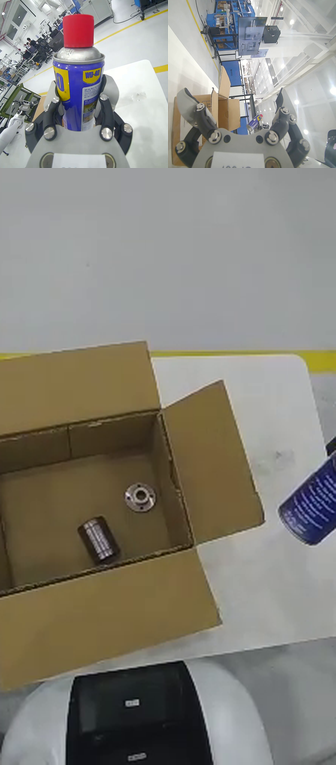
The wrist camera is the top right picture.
Need to know the nearer one: the point at (304, 34) or the point at (244, 35).
=> The point at (244, 35)
3.1 m: is the point at (318, 129) farther than that from the camera? Return a boolean.
=> True
Measure how far the point at (304, 34) and the point at (300, 98) are from each other.
=> 3.28 m
the depth at the point at (314, 49)?
=> 3.72 m
